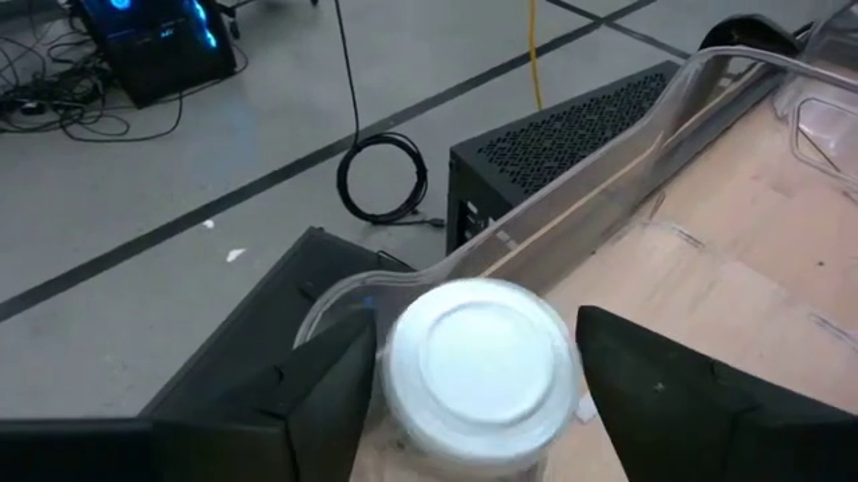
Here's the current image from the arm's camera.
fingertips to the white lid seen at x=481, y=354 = 14 mm
